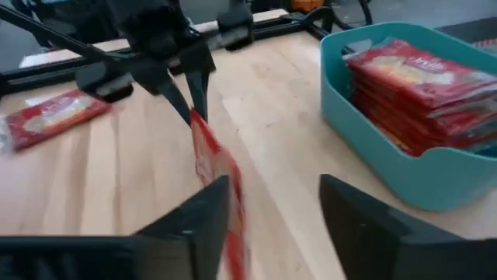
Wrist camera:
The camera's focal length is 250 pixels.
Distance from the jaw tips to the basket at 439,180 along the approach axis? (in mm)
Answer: Only counting the approach direction, the basket at 439,180 is forward of the fingertip plane by 121 mm.
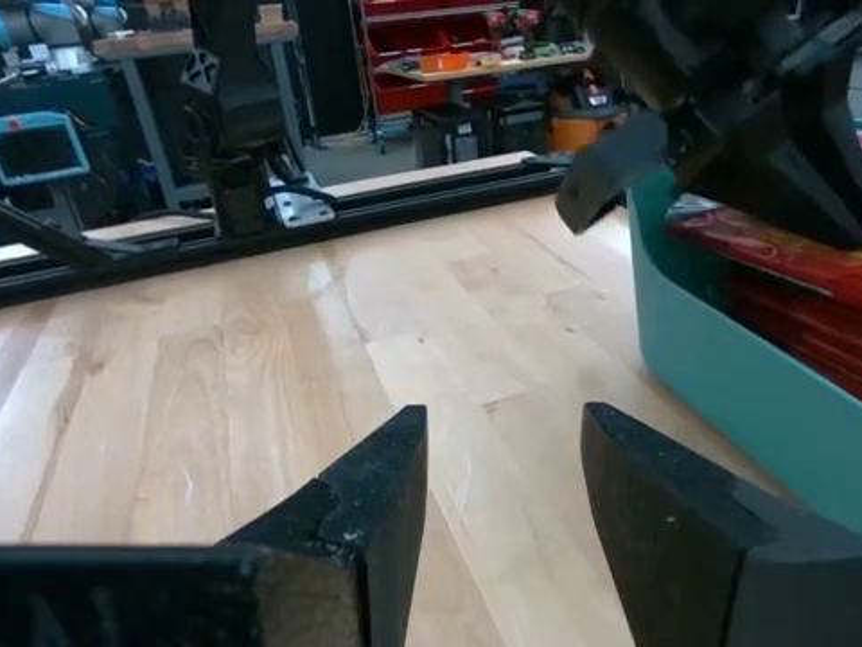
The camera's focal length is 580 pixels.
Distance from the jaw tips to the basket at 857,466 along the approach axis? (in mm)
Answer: Only counting the approach direction, the basket at 857,466 is forward of the fingertip plane by 82 mm.
